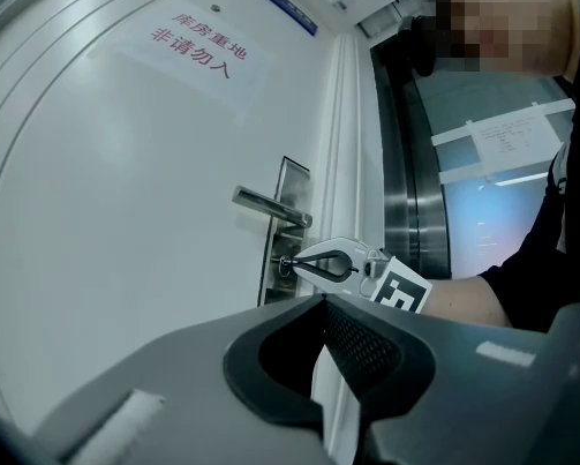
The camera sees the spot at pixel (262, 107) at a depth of 30.5 centimeters.
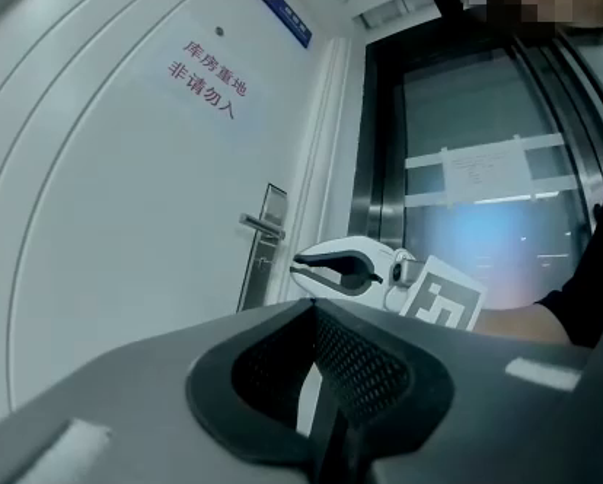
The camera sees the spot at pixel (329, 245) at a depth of 25.6 centimeters.
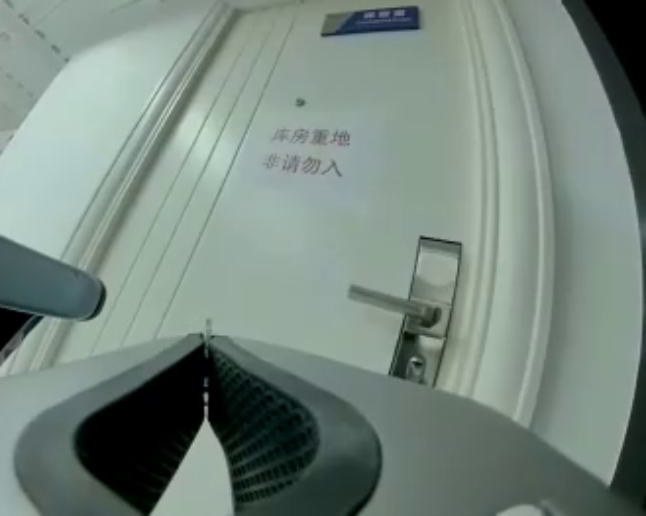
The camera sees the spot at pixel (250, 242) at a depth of 61.9 centimeters.
